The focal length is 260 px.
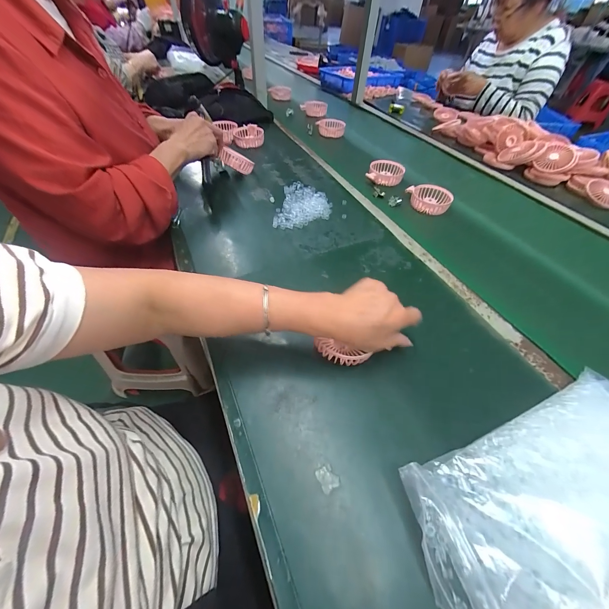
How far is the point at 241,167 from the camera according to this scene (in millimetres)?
670

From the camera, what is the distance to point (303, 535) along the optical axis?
246mm

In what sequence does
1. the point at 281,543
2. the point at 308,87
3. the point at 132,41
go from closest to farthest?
the point at 281,543, the point at 308,87, the point at 132,41

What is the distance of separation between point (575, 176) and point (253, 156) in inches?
35.71

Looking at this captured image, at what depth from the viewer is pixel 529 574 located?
222 mm

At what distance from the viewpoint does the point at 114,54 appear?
120.2 centimetres

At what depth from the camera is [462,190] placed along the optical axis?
798 millimetres

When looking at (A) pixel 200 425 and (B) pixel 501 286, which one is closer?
(A) pixel 200 425

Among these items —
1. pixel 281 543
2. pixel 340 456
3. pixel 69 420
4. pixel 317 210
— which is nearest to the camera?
pixel 69 420

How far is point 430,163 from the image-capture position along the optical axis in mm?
929

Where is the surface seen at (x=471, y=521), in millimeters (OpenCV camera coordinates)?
(159, 206, 249)

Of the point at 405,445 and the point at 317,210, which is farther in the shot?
the point at 317,210

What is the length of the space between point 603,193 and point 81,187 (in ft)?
3.781

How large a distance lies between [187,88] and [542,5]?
1410mm

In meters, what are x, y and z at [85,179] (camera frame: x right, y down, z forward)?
(-0.315, -0.179, 0.377)

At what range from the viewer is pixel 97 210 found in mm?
396

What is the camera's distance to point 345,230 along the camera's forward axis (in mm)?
538

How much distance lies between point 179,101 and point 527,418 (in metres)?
1.420

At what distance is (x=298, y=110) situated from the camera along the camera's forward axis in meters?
1.043

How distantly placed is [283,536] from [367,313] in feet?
0.752

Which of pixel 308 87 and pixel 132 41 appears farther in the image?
pixel 132 41

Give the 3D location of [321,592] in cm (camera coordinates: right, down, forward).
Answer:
(1.4, 24.7, 22.5)

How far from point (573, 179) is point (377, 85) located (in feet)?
3.661
